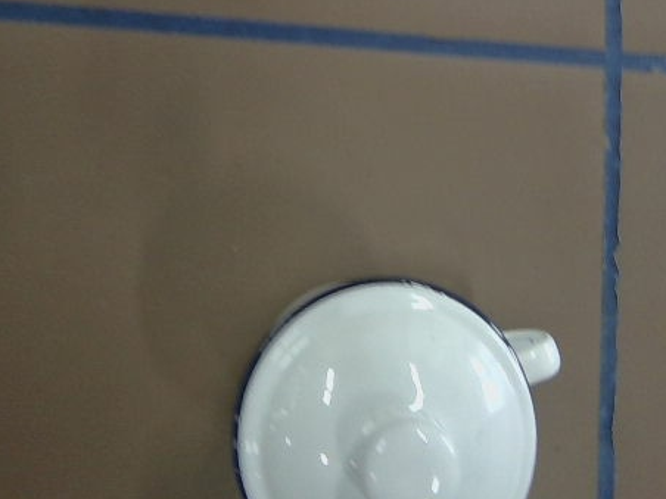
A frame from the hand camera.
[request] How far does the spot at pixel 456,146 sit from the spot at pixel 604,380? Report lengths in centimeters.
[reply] It's about 15.1cm.
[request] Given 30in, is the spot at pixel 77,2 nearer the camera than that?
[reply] Yes.
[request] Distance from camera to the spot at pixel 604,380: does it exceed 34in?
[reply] No.
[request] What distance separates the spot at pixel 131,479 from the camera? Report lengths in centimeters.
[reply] I'd estimate 34.7cm.
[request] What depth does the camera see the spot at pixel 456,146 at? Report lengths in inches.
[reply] 14.3in or so.
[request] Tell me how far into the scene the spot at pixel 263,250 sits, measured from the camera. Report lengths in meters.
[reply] Roughly 0.354m.
